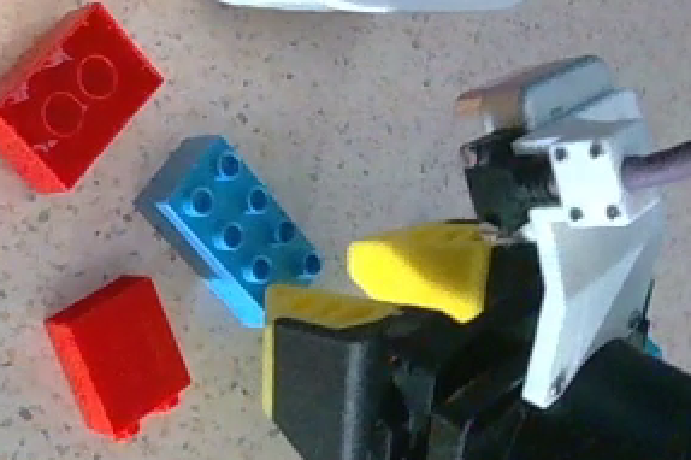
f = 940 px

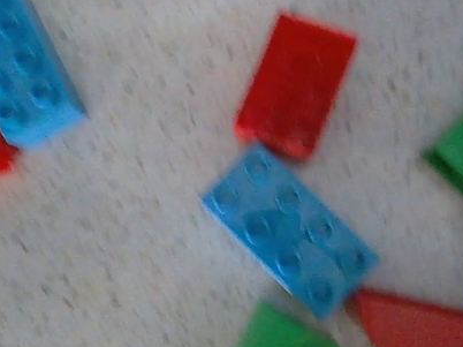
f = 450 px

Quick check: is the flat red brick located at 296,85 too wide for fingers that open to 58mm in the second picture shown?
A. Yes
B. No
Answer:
B. No
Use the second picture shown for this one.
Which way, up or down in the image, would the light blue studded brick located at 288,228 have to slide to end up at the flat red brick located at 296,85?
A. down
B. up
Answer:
B. up
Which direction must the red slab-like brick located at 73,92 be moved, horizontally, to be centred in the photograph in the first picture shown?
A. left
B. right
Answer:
B. right
